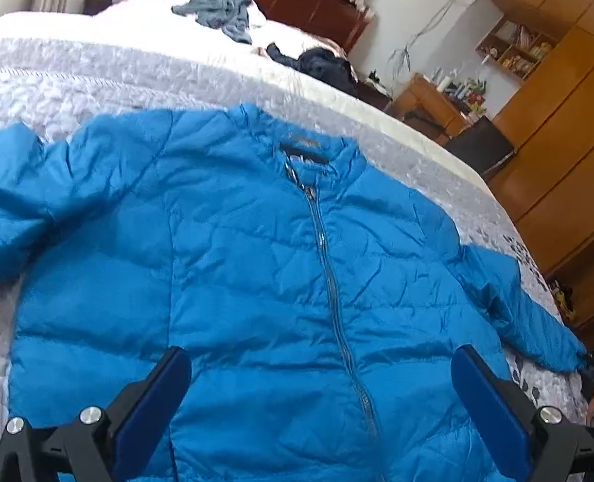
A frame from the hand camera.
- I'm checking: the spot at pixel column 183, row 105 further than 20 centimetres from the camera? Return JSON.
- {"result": true}
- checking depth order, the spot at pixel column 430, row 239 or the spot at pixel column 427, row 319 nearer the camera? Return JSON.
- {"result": "spot at pixel column 427, row 319"}
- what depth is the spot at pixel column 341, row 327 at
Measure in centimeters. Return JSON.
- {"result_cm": 22.7}
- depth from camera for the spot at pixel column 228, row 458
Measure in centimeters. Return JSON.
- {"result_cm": 13.1}
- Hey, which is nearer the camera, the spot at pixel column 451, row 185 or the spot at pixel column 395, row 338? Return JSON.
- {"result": "spot at pixel column 395, row 338"}
